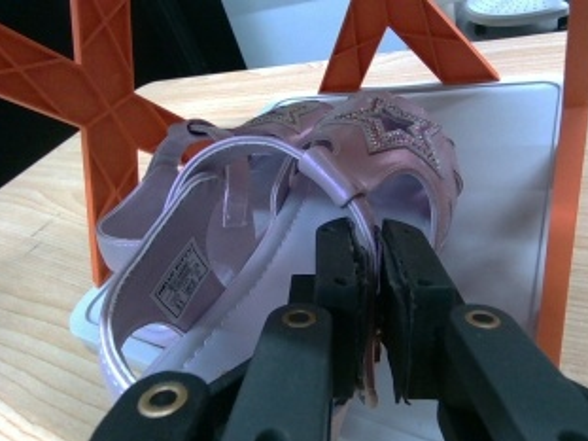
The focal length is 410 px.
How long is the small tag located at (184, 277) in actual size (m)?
0.024 metres

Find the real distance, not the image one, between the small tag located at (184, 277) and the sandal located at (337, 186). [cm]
8.1 centimetres

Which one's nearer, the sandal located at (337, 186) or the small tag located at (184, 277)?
the sandal

